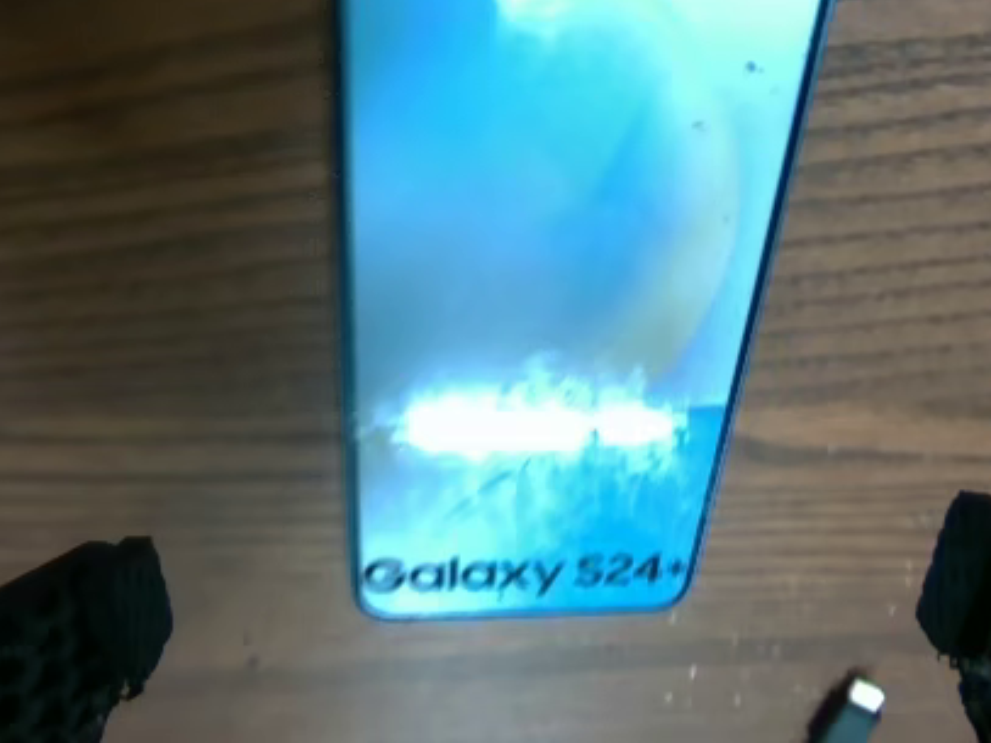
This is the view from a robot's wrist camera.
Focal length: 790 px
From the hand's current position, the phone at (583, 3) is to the right.
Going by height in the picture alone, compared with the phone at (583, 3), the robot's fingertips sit lower.
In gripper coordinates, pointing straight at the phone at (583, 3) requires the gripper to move up.
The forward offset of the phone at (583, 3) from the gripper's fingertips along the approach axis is 5 cm.
